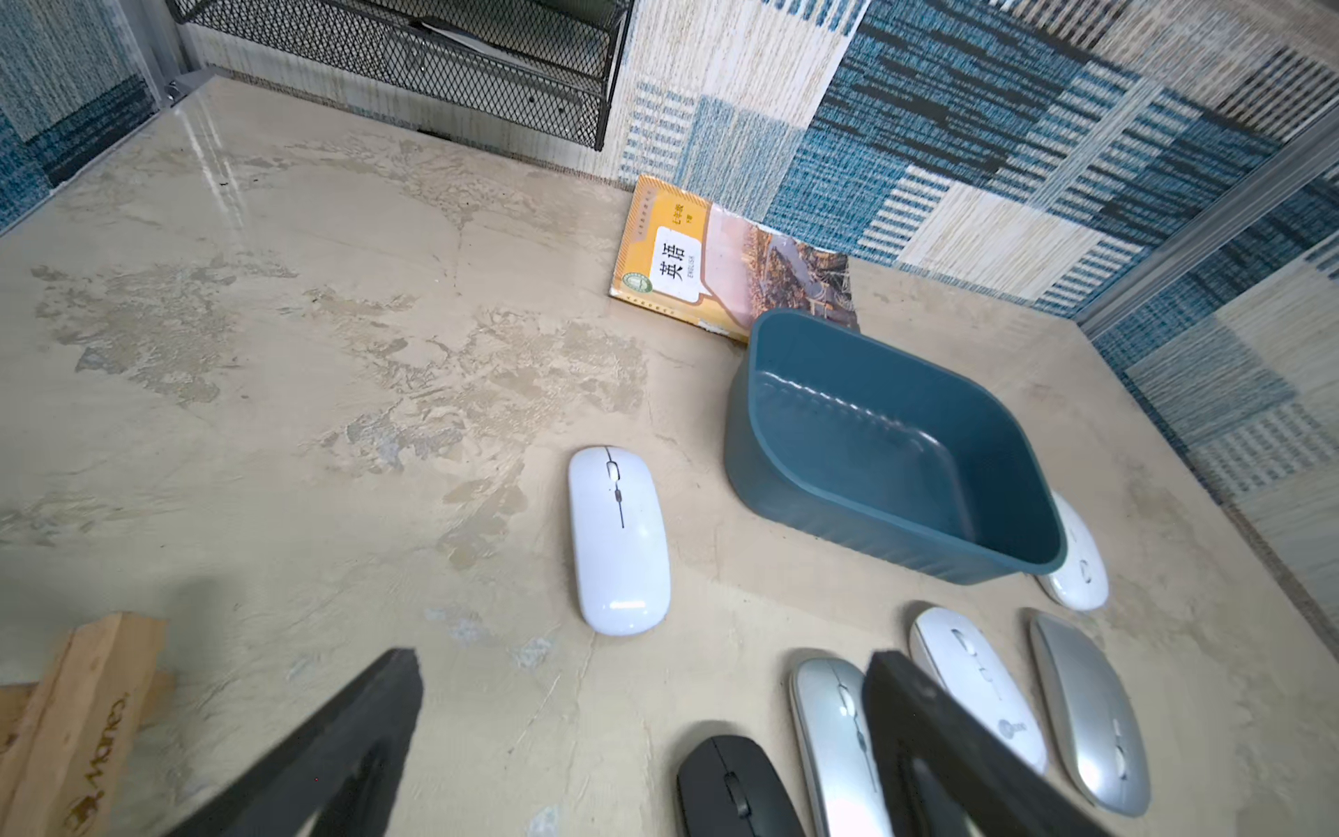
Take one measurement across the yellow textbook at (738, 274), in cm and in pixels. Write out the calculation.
Actual size: about 25.6 cm
Edge pixels: (623, 233), (855, 316)
Apparent size = sqrt((855 - 623)^2 + (316 - 233)^2) = 246 px
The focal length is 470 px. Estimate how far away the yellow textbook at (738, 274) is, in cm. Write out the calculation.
Distance from the camera = focal length * actual size / apparent size = 470 * 25.6 / 246 = 48.9 cm
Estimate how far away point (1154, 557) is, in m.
0.444
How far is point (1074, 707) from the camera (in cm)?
31.4
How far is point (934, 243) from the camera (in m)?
0.635
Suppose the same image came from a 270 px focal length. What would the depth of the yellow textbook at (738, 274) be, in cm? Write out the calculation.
Distance from the camera = focal length * actual size / apparent size = 270 * 25.6 / 246 = 28.1 cm
